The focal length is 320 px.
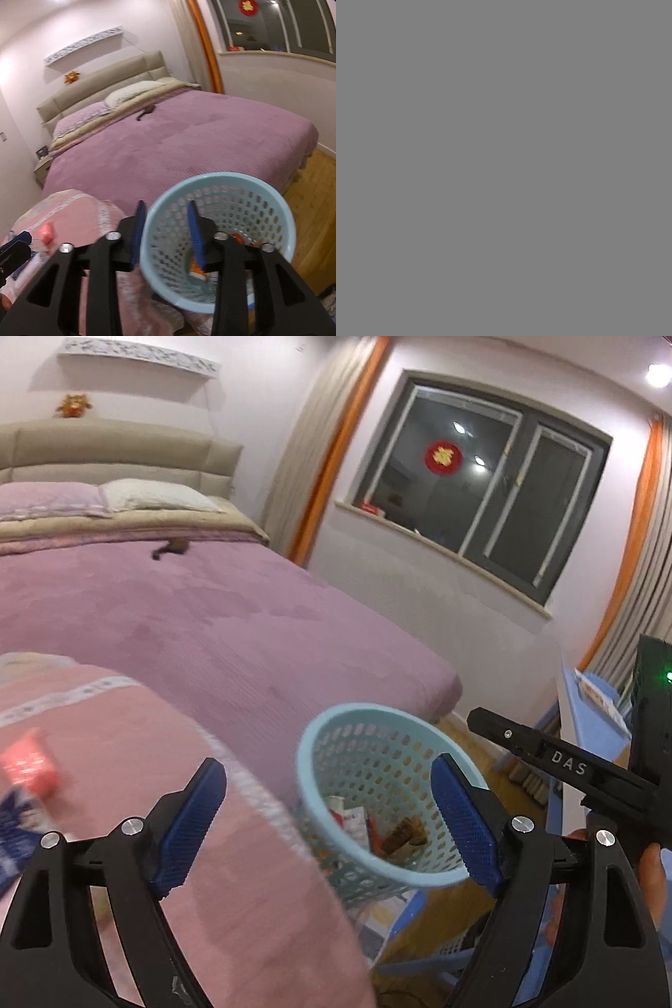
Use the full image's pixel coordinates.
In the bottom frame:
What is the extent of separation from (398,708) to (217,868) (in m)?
0.713

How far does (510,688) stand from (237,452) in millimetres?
2437

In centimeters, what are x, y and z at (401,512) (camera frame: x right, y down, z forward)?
(45.7, -109.9, 197.2)

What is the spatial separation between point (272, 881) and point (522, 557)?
6.535ft

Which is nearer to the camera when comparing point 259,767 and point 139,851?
point 139,851

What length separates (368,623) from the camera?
126.0cm

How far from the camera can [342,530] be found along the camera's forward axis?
7.055ft

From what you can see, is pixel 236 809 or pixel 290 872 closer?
pixel 290 872

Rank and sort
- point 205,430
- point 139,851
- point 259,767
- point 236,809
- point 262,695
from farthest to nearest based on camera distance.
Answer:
point 205,430
point 262,695
point 259,767
point 236,809
point 139,851

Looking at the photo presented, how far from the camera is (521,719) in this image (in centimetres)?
167.0

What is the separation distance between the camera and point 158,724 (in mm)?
250

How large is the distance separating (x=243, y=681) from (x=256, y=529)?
4.590ft

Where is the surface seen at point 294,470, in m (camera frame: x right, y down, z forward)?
(-0.314, -1.590, 2.133)

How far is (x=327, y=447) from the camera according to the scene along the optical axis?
74.92 inches

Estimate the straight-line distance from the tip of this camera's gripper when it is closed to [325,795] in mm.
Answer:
402

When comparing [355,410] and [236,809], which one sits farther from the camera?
[355,410]

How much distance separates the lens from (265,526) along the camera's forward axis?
8.016 ft

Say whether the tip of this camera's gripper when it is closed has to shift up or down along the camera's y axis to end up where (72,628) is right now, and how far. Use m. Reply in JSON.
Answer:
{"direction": "up", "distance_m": 0.145}

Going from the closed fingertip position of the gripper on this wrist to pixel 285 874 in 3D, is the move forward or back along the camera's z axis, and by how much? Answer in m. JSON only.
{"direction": "forward", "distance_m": 0.065}

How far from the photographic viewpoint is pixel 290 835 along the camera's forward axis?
0.225 metres

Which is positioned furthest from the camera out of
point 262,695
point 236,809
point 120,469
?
point 120,469

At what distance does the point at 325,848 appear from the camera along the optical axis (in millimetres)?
300

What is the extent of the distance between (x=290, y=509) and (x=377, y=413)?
40.76 inches

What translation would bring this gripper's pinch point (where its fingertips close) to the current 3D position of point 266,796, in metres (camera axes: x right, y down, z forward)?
(-0.054, 0.065, 0.114)

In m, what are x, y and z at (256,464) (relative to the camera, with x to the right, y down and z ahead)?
(-0.640, -1.703, 2.143)

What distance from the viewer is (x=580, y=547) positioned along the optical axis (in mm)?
1290

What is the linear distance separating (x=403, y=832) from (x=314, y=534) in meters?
2.240
